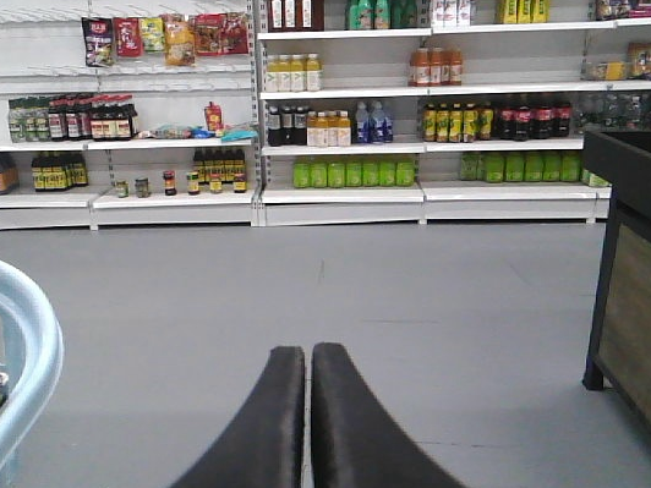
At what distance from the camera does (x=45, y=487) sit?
1533 millimetres

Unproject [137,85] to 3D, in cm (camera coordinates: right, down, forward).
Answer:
(-108.3, -91.8, 345.8)

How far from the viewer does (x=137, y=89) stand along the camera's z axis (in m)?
3.469

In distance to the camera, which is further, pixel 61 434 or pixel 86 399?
pixel 86 399

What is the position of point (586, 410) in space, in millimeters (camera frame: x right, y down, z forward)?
(724, 463, 1732)

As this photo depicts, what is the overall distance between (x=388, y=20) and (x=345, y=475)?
3374 mm

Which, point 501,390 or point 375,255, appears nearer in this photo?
point 501,390

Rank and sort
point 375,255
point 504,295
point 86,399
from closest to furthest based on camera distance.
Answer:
point 86,399 < point 504,295 < point 375,255

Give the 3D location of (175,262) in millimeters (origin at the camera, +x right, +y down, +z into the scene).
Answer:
(-749, 91, 2999)

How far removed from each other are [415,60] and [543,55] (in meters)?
0.703

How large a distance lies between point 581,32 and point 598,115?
45.8 cm

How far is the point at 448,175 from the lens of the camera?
3.565 meters

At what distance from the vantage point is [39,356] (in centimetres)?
26.7

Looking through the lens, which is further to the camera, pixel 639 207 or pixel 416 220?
pixel 416 220

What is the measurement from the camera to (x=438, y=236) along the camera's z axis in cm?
313.7

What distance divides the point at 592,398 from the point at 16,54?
338.7 cm

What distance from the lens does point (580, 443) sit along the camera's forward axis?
1.598m

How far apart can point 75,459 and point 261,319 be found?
90.9cm

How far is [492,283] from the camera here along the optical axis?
2.577 meters

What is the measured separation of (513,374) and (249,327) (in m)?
0.976

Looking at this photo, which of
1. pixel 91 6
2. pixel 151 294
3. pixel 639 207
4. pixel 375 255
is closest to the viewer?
pixel 639 207

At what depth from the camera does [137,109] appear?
3.518 metres

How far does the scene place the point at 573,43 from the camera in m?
3.348
